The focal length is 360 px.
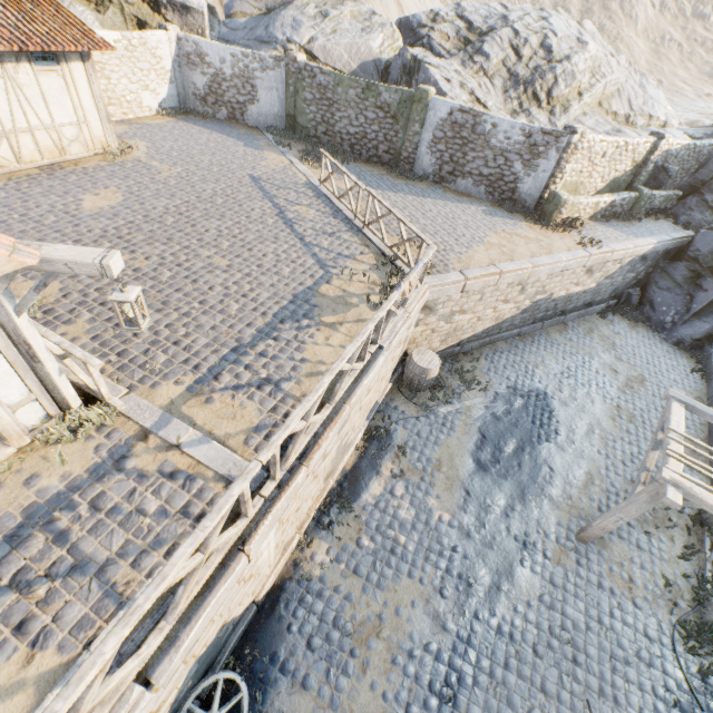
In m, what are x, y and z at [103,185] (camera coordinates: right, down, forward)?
(-7.94, -5.36, 11.16)

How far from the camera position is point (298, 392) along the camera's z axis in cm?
657

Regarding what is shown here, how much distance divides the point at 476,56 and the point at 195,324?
21.3m

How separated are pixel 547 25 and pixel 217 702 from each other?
31.9 meters

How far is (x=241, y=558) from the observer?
455 cm

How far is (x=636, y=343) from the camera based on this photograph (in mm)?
15367

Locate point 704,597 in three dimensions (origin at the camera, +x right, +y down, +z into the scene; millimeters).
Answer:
(8026, 5560, 8219)

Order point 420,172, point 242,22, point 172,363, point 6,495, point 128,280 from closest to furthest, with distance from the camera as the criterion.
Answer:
point 6,495, point 172,363, point 128,280, point 420,172, point 242,22

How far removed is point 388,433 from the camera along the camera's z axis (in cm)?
1008

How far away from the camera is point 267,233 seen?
10602 mm

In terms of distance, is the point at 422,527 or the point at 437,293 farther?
the point at 437,293

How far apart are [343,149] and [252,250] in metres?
10.4

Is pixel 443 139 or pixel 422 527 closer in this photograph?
pixel 422 527

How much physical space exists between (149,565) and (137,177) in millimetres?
12380

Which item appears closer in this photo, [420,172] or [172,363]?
[172,363]

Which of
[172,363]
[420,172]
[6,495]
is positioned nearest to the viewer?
[6,495]

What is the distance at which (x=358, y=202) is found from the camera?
11562 mm

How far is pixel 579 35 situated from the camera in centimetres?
2162

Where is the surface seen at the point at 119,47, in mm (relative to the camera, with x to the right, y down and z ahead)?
(-9748, -12730, 14680)

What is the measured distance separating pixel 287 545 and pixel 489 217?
13.4 m

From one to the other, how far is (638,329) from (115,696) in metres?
20.4

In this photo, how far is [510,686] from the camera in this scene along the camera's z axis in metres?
6.62

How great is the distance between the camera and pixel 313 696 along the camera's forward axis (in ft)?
20.1
